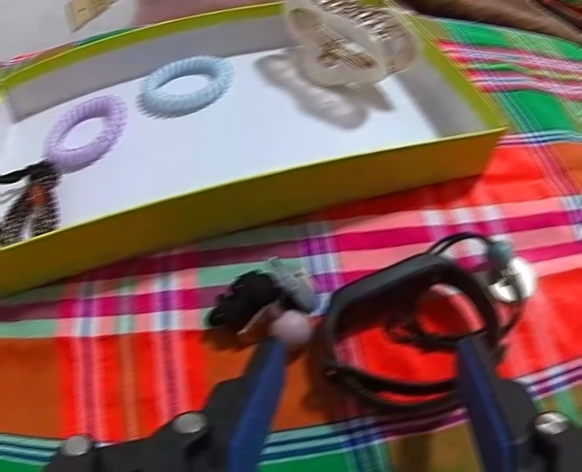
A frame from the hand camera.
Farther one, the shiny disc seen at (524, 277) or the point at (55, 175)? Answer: point at (55, 175)
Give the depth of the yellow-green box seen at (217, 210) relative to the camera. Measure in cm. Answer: 15.5
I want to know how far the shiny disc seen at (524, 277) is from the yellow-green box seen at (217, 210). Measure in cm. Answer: 13.0
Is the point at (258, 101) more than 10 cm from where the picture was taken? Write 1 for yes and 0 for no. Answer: 1
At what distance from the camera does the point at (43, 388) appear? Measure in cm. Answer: 13.4
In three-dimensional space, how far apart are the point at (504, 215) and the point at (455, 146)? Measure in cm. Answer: 4.4
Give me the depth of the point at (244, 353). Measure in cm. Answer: 14.4
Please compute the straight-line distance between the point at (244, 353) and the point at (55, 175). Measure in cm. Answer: 13.7
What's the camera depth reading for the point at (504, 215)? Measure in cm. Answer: 17.5
